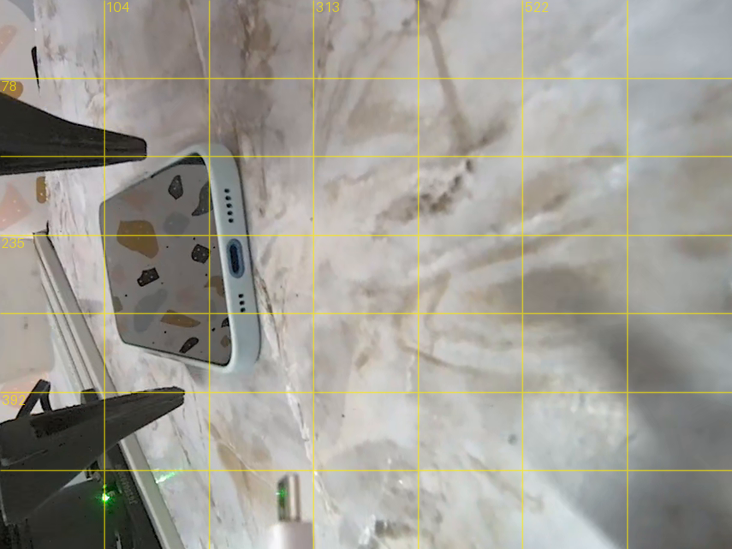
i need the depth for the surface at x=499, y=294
Estimated at 11.3 centimetres.
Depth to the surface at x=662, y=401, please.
I'd estimate 9.1 centimetres.
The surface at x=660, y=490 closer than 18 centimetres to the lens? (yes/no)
yes
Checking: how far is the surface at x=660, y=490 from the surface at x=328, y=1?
Best guess: 11.9 centimetres.
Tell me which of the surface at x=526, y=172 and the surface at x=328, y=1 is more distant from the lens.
Probably the surface at x=328, y=1.
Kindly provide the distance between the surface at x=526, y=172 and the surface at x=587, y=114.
I'd say 1.3 centimetres.
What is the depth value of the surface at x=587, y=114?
It's about 9.7 centimetres away.
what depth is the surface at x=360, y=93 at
Approximately 13.8 centimetres.
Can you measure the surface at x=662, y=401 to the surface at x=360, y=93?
Somewhere around 8.6 centimetres.
